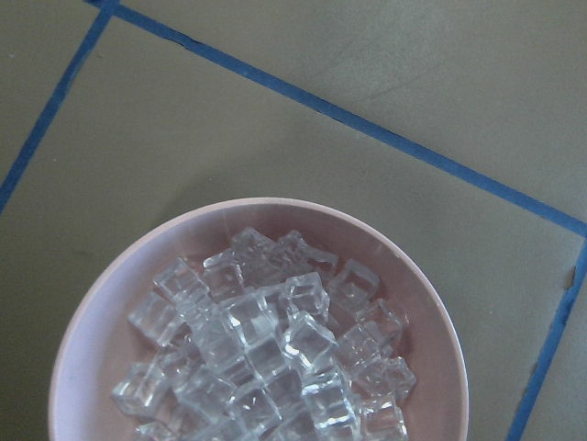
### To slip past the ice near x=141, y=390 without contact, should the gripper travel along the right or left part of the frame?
Right

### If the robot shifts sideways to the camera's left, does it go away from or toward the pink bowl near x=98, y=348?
Toward

